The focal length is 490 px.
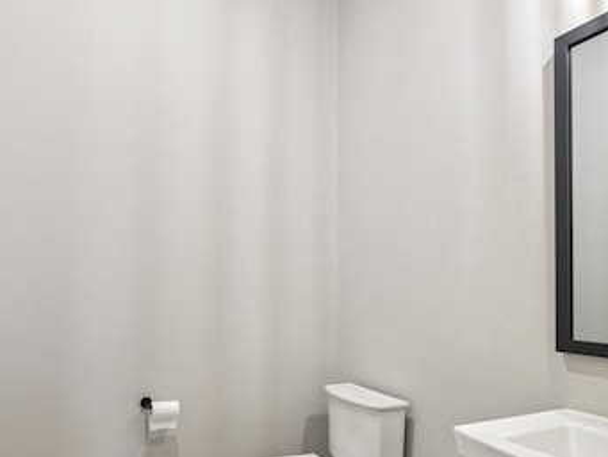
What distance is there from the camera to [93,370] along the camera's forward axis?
198 cm

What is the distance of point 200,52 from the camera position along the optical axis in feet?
7.75

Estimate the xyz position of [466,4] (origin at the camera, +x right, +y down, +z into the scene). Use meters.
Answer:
(0.61, -0.83, 1.93)

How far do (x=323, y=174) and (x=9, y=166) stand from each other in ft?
4.65

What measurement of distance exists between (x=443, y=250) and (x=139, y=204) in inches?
51.1

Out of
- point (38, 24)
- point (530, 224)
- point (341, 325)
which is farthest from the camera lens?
point (341, 325)

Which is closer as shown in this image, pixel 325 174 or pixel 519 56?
pixel 519 56

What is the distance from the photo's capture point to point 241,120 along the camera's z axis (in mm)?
2419

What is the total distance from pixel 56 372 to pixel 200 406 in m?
0.63

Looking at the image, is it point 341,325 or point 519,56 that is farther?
point 341,325

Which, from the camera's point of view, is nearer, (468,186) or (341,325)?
(468,186)

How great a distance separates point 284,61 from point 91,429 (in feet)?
6.36

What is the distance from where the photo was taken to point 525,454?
3.46 ft

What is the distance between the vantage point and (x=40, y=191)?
1.98 meters

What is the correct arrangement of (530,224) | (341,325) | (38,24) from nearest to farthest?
(530,224) → (38,24) → (341,325)

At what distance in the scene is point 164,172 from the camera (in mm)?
2214

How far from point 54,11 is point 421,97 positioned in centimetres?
153

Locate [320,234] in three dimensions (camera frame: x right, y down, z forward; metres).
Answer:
(0.09, 0.04, 2.57)

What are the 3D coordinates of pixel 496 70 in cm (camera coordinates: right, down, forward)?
(68, -54, 177)

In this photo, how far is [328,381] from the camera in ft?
8.21

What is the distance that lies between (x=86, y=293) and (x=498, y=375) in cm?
164

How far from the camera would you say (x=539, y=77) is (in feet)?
5.34

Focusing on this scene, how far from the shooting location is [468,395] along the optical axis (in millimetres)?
1731
